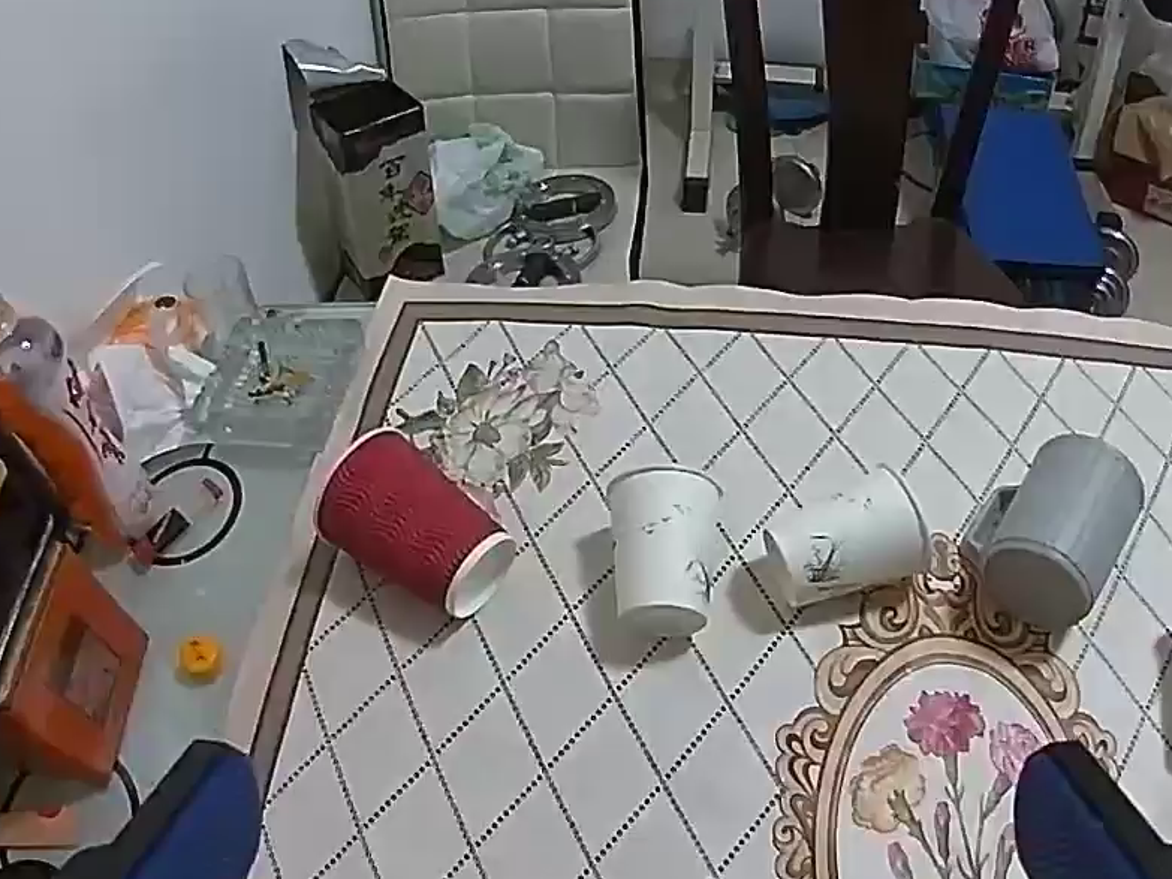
After turning the image 90 degrees clockwise, is the flower medallion below or above the red cup?
A) below
B) above
A
Would you be wrong to say the flower medallion is in neither the centre nor the left of the picture?
A) yes
B) no
B
If y grows downward from the top of the photo, does the red cup have a bigger y than the flower medallion?
A) yes
B) no
B
